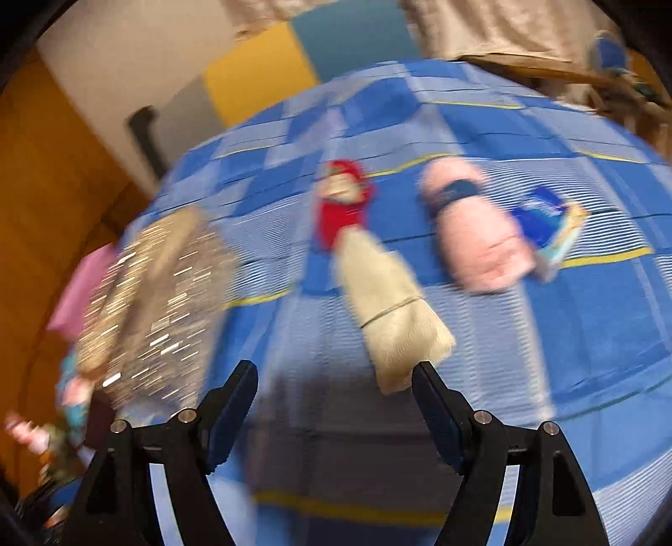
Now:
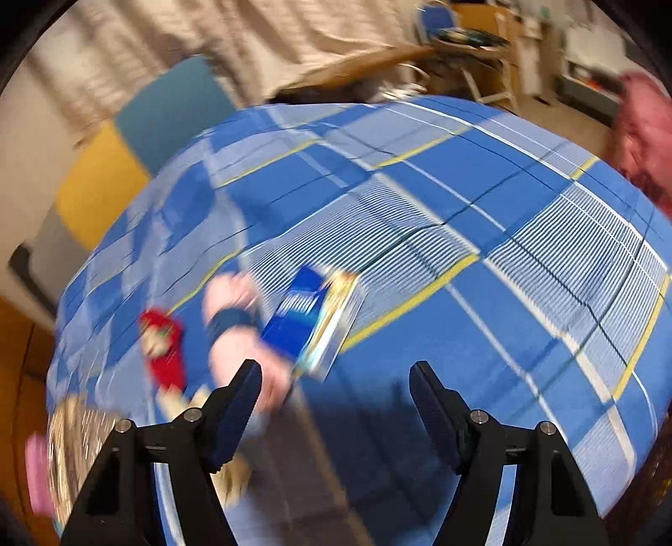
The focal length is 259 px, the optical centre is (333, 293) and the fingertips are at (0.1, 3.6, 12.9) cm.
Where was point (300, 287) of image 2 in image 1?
[543, 198]
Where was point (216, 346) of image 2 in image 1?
[455, 205]
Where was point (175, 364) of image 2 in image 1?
[360, 220]
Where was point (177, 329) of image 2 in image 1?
[370, 191]
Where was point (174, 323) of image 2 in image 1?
[368, 186]
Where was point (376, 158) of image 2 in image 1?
[580, 145]
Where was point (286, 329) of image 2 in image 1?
[530, 221]
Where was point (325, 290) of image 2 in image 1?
[564, 209]
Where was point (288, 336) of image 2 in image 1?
[533, 227]
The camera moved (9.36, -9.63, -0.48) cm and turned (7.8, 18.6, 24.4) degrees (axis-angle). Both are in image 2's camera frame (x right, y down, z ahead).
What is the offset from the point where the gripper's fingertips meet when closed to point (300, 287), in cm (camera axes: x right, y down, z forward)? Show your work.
In image 1: (543, 198)
Lens distortion: too large to triangulate
Depth by eye ≈ 19.5 cm
Right of the camera = (x - centre x) · depth / focal length = (300 - 333) · 19.5 / 259 = -2.5 cm
Down from the camera = (y - centre y) · depth / focal length = (287 - 293) · 19.5 / 259 = -0.5 cm
From the fingertips = (right, down, depth) - fingertips = (-2.5, -0.5, 19.5) - (0.1, 3.6, 12.9) = (-2.6, -4.1, 6.6) cm
Between the fingers? no
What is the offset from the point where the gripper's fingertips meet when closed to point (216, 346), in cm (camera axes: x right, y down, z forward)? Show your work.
In image 1: (455, 205)
Lens distortion: too large to triangulate
Depth by eye ≈ 17.3 cm
Right of the camera ≈ -8.6 cm
Down from the camera ≈ 3.9 cm
From the fingertips = (right, down, depth) - fingertips = (-8.6, 3.9, 17.3) - (0.1, 3.6, 12.9) = (-8.7, 0.3, 4.4) cm
Between the fingers? no
